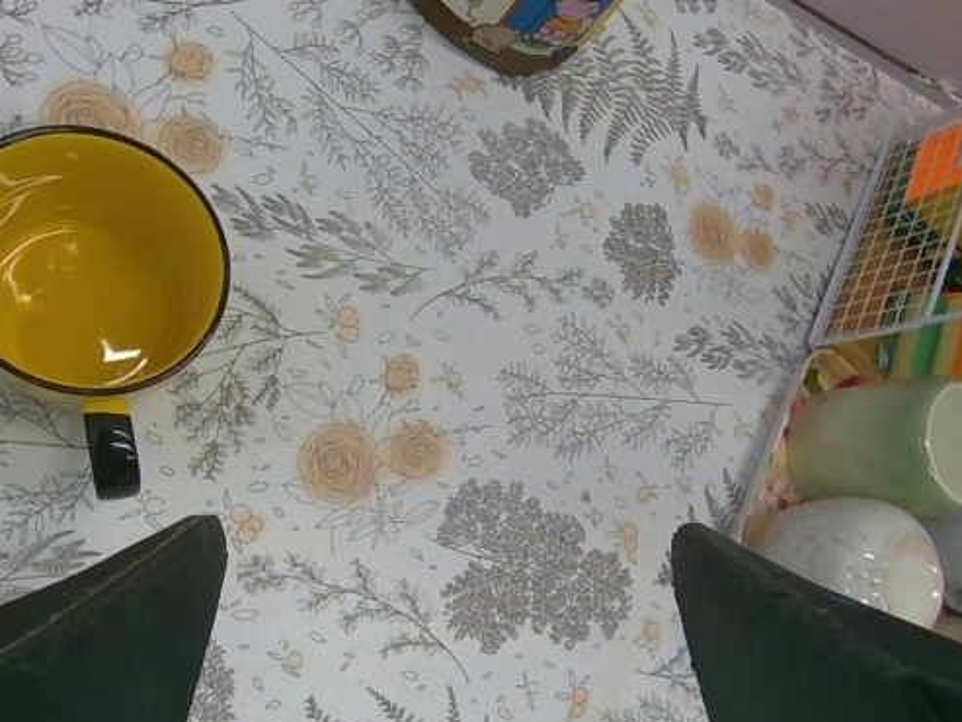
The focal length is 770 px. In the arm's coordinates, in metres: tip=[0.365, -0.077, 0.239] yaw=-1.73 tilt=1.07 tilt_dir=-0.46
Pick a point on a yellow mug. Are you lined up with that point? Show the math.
Yellow mug: at (80, 256)
Spot straight below the gripper: (219, 536)
Offset right in the image: about -0.063 m
Offset up in the image: about 0.113 m
Image right, in the arm's axes = (cos(yaw), sin(yaw)) = (cos(-1.73), sin(-1.73)) = (-0.159, -0.987)
Image up, in the arm's axes = (-sin(yaw), cos(yaw)) = (0.987, -0.159)
Move = offset right * image right + offset up * image up = -0.063 * (-0.159, -0.987) + 0.113 * (0.987, -0.159) = (0.122, 0.044) m
Target = tip + move = (0.365, -0.077) + (0.122, 0.044) = (0.487, -0.033) m
Distance to move = sqrt(0.122^2 + 0.044^2) = 0.130 m
Lined up (within 0.02 m)? 0.130 >= 0.02, so no
